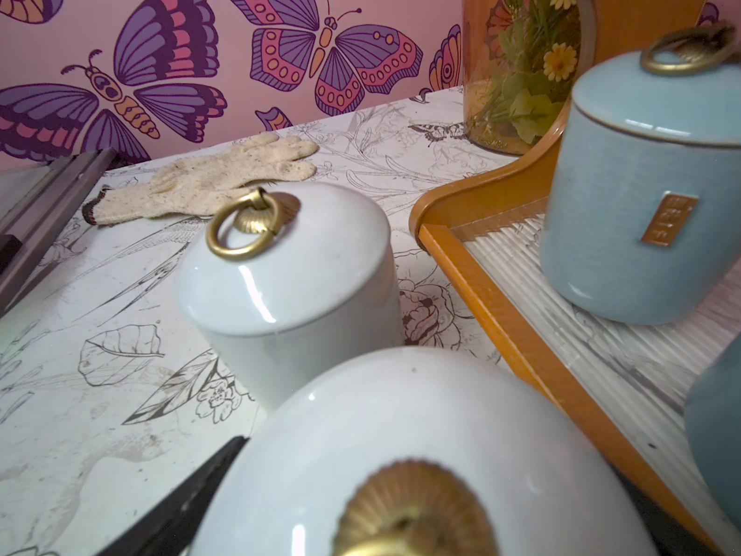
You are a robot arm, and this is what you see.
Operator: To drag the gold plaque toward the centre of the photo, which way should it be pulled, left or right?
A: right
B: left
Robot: B
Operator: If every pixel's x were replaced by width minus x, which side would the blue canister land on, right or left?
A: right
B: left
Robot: B
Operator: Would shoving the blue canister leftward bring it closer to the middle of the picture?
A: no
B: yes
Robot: B
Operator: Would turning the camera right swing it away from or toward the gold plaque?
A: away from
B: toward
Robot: B
